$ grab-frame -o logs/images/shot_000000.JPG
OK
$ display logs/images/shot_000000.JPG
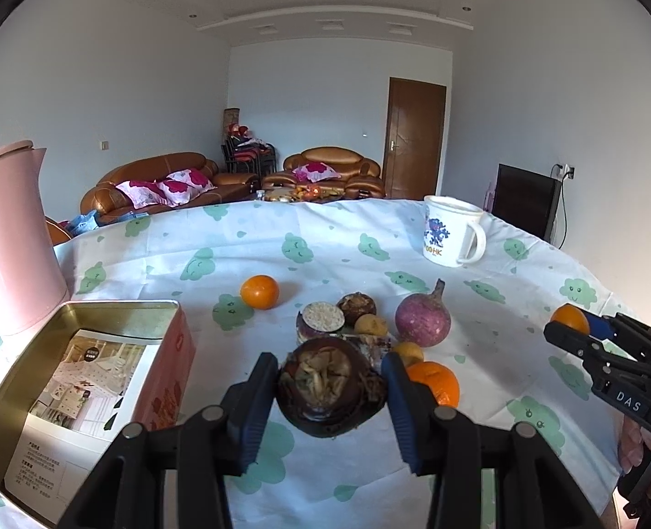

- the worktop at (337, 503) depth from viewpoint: 112 mm.
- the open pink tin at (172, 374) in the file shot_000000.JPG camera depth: 163 mm.
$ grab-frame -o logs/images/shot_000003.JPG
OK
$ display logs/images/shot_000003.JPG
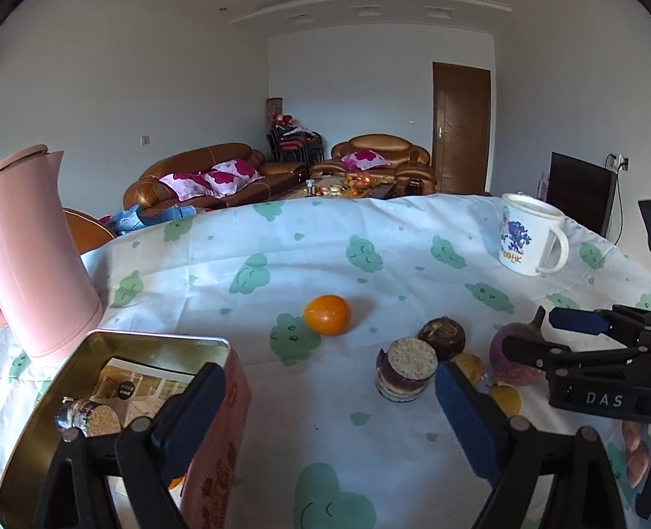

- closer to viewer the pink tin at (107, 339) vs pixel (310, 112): The pink tin at (107, 339).
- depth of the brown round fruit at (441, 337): 202 mm.
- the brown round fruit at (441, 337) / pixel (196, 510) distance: 201 mm.
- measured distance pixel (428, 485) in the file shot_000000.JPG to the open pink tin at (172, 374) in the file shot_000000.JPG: 182 mm.
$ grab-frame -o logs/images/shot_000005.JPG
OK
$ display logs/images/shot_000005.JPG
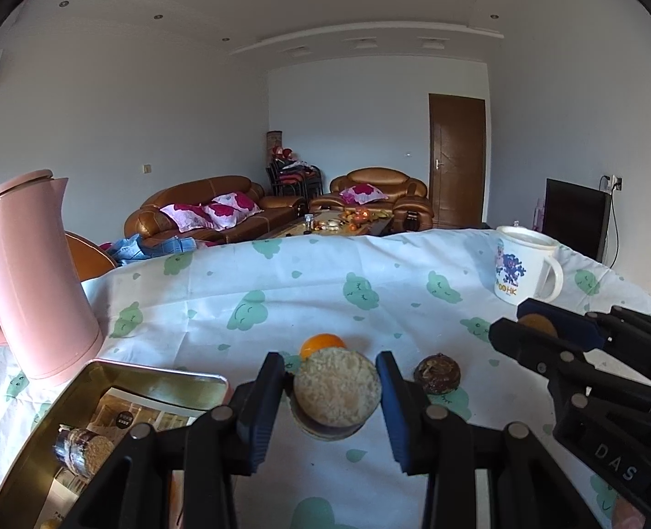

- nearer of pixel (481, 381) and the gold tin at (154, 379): The gold tin at (154, 379).
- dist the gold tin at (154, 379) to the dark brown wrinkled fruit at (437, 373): 224 mm.
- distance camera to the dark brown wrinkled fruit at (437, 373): 199 mm.
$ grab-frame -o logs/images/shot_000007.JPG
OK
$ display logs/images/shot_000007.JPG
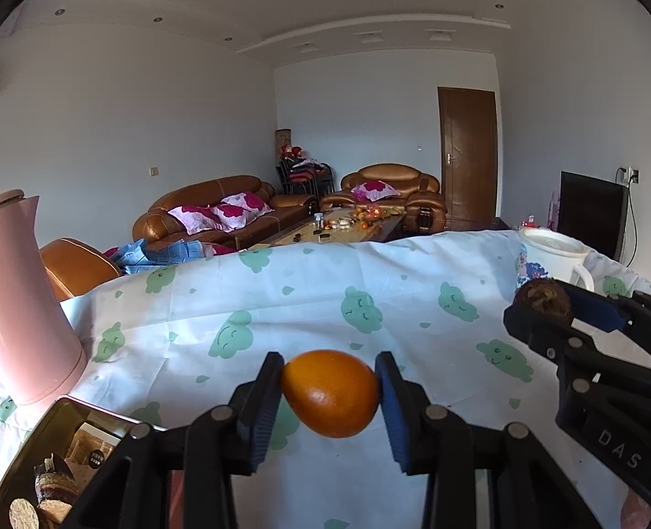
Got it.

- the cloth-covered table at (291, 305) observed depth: 317 mm.
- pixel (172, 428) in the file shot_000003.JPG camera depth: 64 mm.
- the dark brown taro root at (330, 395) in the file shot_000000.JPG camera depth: 93 mm.
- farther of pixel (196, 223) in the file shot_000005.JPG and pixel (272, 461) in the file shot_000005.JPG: Pixel (196, 223) in the file shot_000005.JPG.
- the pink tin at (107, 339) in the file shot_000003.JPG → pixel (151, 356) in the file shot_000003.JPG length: 47 mm.
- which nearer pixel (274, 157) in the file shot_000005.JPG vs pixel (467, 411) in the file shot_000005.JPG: Pixel (467, 411) in the file shot_000005.JPG.
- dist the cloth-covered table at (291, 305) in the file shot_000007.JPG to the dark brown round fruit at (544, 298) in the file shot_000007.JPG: 257 mm.
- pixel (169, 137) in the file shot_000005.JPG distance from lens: 2512 mm.
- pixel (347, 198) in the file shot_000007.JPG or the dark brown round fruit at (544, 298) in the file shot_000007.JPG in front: The dark brown round fruit at (544, 298) in the file shot_000007.JPG.
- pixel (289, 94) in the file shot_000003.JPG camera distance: 3956 mm.
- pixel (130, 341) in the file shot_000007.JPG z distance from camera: 272 mm.
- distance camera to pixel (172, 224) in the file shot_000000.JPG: 384 mm.
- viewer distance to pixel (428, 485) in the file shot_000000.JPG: 119 mm.
